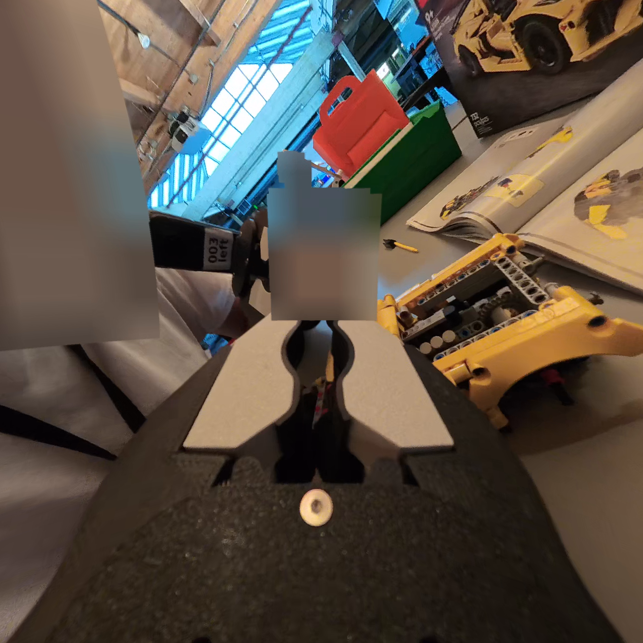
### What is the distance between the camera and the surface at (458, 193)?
approx. 40.0 cm

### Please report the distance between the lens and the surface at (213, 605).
approx. 3.9 cm

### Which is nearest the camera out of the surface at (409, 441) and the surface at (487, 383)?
the surface at (409, 441)

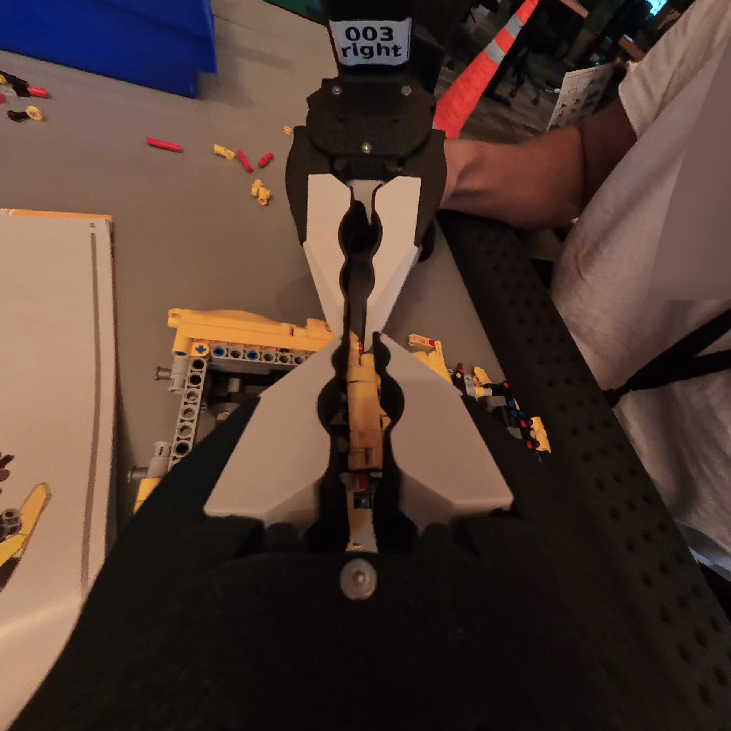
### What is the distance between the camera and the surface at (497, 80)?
approx. 262.0 cm

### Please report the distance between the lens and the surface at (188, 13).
approx. 23.9 cm

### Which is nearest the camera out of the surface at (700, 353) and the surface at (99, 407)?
the surface at (99, 407)

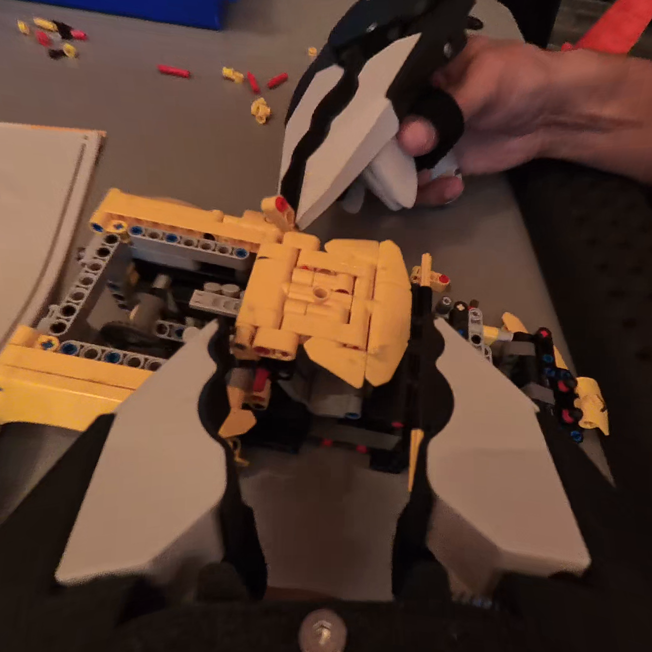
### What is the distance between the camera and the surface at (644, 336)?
approx. 22.4 cm

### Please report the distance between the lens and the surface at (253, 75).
approx. 35.8 cm

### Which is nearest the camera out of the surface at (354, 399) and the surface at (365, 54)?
the surface at (354, 399)

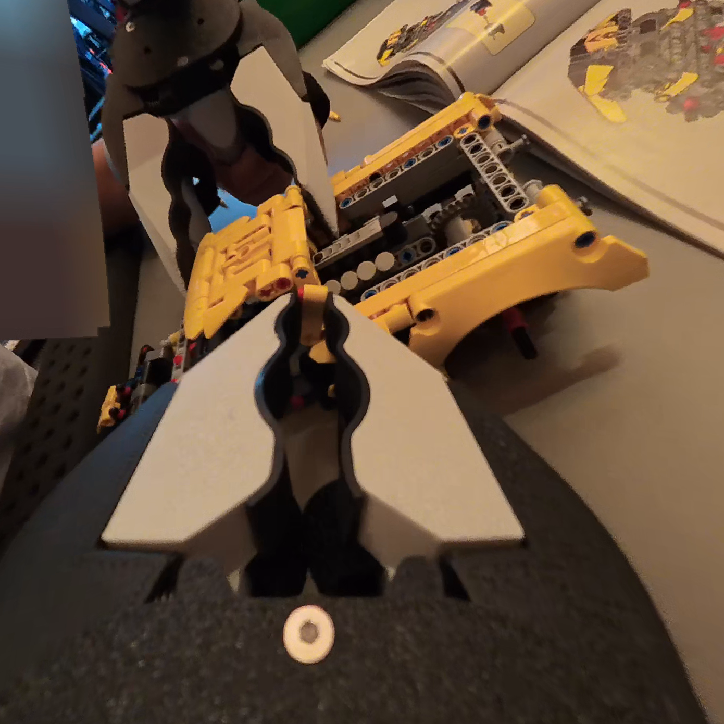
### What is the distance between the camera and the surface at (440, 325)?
approx. 13.7 cm

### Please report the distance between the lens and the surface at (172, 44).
approx. 19.3 cm

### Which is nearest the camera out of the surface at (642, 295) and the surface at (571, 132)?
the surface at (642, 295)

